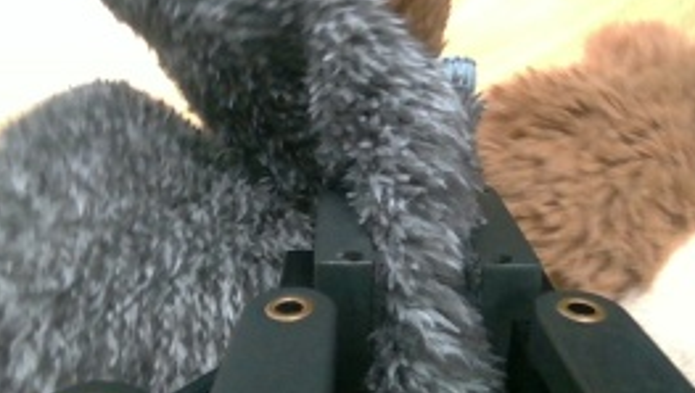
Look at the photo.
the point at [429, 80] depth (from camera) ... 0.100 m
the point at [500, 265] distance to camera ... 0.084 m
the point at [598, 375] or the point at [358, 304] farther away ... the point at [358, 304]
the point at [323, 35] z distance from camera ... 0.105 m
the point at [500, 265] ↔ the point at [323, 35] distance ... 0.052 m
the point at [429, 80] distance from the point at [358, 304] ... 0.041 m
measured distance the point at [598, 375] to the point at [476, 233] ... 0.035 m
